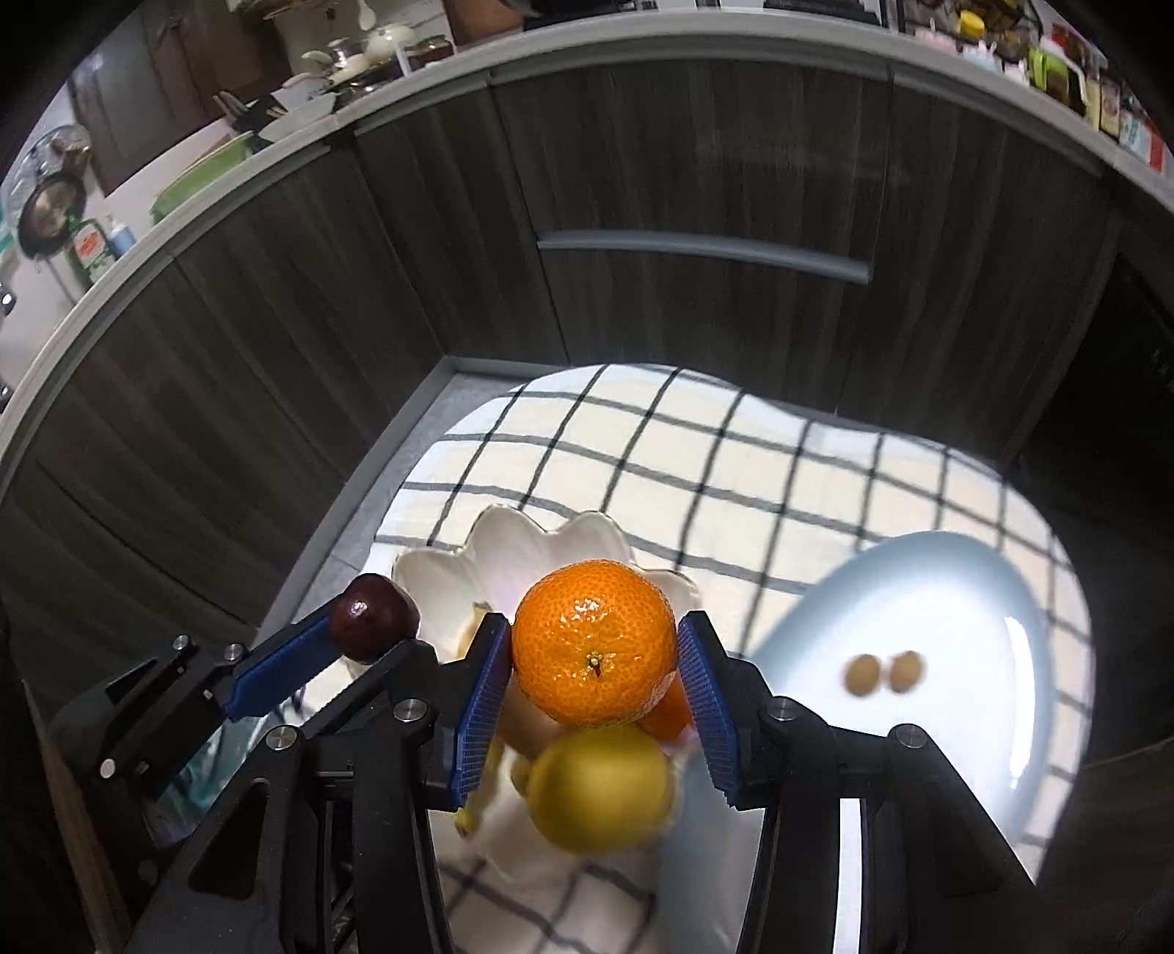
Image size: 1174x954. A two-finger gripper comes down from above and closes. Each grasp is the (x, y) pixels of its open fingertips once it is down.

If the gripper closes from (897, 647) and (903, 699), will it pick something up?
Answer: Yes

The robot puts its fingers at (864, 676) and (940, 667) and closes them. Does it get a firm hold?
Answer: No

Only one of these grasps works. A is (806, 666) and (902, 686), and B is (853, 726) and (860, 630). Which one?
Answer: B

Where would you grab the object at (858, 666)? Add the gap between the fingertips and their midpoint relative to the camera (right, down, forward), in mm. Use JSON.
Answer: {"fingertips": [[842, 647], [874, 707]], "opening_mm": 43, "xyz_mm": [153, 99, 216]}

